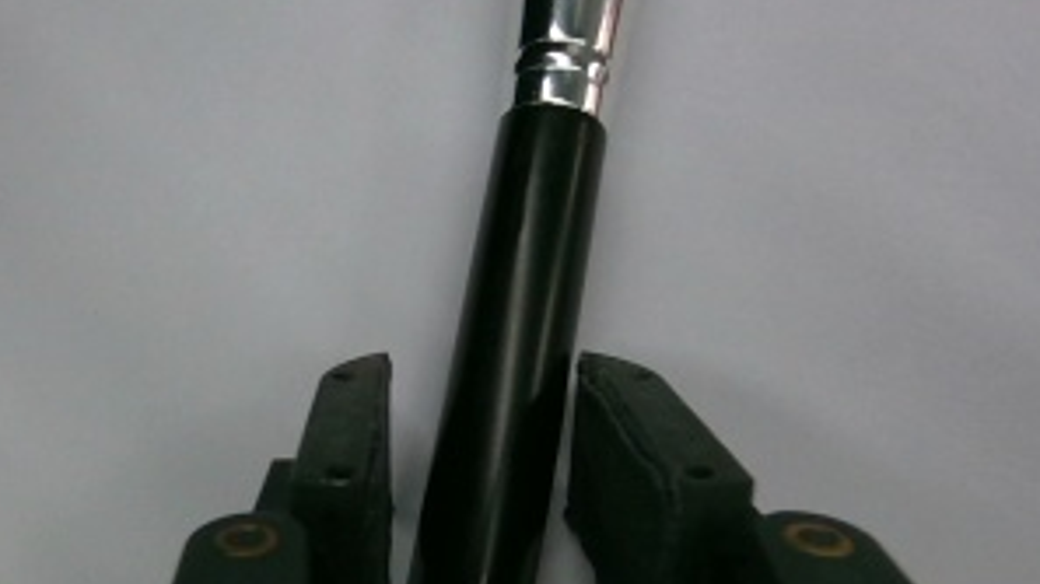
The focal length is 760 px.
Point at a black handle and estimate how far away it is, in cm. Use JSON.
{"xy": [484, 515], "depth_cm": 8.5}
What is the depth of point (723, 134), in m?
0.122
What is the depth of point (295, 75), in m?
0.135
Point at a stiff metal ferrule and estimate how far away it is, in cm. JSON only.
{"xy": [565, 15], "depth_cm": 11.4}
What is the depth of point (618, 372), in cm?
8.8
